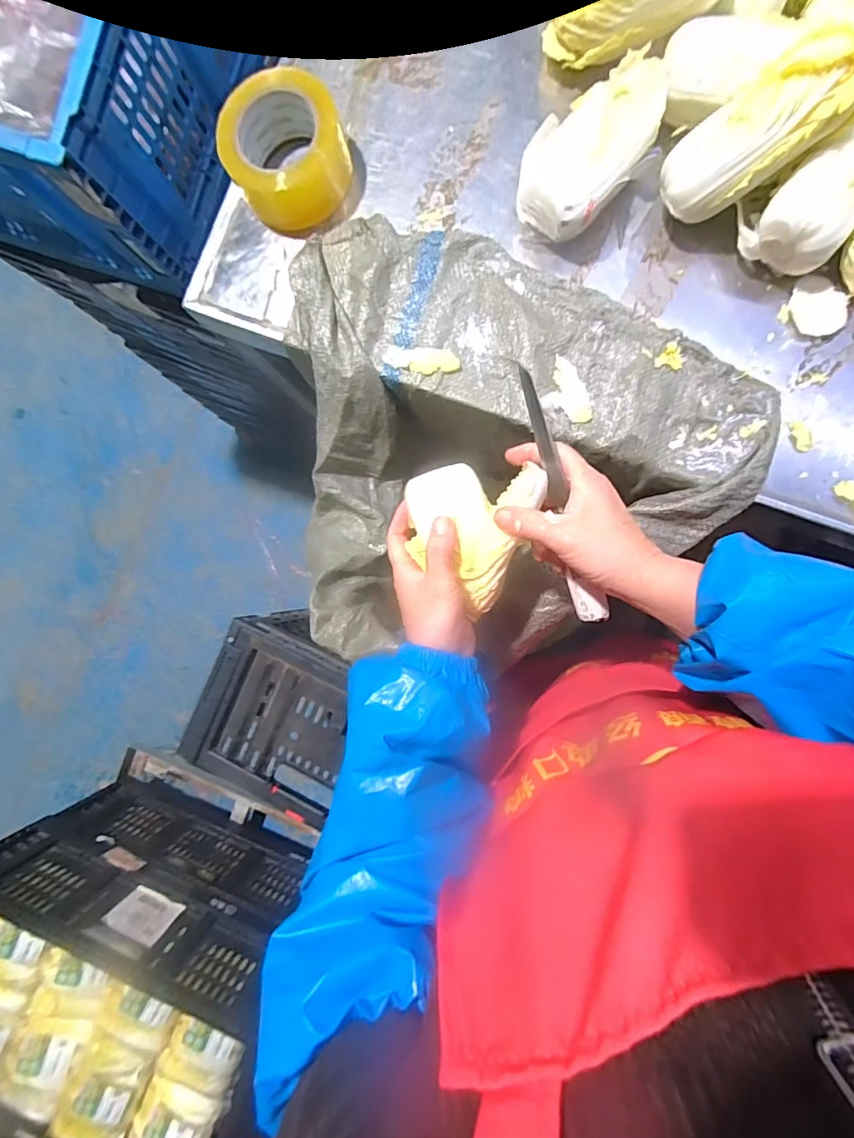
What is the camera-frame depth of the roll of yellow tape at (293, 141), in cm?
48.5
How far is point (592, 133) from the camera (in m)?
0.42
